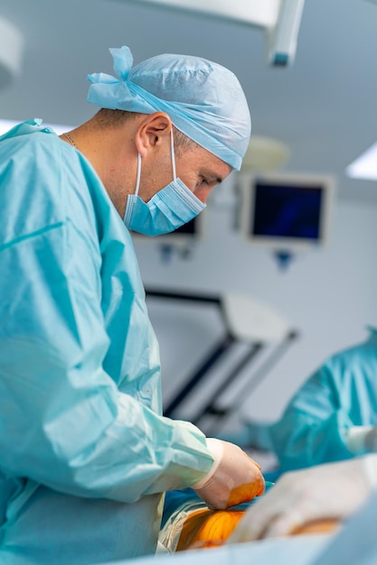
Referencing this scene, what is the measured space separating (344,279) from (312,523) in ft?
15.1

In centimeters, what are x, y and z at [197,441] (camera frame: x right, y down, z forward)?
(1, 25, 108)

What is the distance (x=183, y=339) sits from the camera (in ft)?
16.4

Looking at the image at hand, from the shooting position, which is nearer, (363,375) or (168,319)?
(363,375)

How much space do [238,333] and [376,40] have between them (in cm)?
228

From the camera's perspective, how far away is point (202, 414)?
4.82 metres

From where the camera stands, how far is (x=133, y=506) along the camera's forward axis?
111cm

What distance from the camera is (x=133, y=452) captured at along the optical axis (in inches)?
38.8

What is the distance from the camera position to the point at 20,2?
239 centimetres

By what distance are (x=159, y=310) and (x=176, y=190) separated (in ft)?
11.9

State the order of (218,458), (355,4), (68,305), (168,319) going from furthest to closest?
(168,319) > (355,4) > (218,458) > (68,305)

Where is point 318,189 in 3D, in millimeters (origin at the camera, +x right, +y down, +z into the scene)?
(716, -514, 3760)

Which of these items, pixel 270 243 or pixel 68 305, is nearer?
pixel 68 305

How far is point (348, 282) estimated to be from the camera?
5.25 meters

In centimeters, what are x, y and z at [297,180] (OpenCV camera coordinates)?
(60, -56, 376)

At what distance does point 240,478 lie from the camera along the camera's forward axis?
3.86 feet

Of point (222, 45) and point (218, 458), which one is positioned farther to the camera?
point (222, 45)

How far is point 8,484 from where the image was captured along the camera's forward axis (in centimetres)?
107

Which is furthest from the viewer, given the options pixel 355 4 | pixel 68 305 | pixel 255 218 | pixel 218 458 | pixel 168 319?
pixel 168 319

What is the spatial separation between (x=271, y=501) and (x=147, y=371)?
0.41m

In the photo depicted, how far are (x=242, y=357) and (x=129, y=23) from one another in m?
3.01

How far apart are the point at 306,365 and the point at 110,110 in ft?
13.3

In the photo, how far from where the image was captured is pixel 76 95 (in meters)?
3.27
